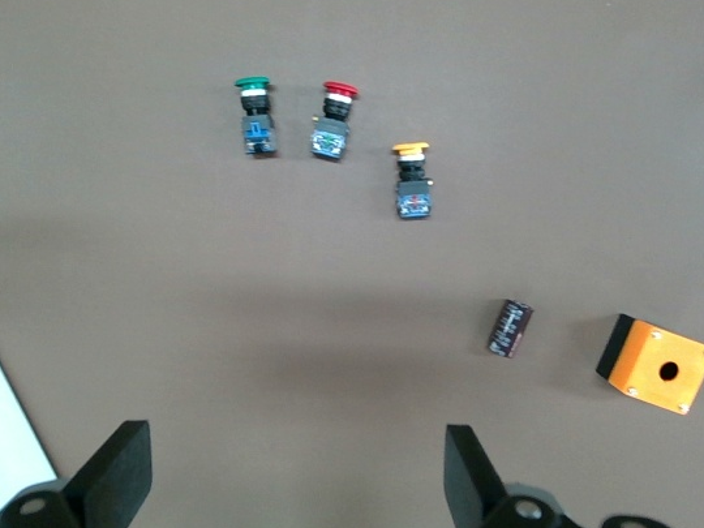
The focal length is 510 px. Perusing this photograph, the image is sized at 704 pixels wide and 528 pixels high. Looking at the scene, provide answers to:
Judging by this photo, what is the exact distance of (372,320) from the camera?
23.43 inches

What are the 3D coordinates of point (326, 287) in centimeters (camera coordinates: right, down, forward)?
(-3.0, 2.7, 59.0)

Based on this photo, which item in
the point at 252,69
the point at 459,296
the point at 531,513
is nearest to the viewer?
the point at 531,513

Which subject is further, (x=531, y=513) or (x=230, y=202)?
(x=230, y=202)

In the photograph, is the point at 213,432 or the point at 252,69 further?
the point at 213,432

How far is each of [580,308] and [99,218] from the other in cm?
57.0

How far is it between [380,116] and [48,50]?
15.00 inches

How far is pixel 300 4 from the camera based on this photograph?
21.30 inches

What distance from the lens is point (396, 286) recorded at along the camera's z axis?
1.932 ft

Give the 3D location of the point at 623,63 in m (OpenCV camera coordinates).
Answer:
(0.296, -0.219, 0.550)

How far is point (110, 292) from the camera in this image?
591 millimetres

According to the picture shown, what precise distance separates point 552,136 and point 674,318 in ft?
0.845

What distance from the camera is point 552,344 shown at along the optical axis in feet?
1.965

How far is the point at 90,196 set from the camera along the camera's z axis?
573 millimetres

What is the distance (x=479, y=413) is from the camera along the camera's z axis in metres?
0.613

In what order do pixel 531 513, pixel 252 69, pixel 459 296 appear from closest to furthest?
pixel 531 513 < pixel 252 69 < pixel 459 296

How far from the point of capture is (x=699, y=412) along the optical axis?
2.006 ft

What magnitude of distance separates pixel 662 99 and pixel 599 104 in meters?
0.069

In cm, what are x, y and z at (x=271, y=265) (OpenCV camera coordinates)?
(-9.4, 0.1, 58.6)

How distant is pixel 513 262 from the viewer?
58.4 centimetres

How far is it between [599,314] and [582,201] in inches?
5.27

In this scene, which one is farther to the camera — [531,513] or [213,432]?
[213,432]

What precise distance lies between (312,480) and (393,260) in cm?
29.2
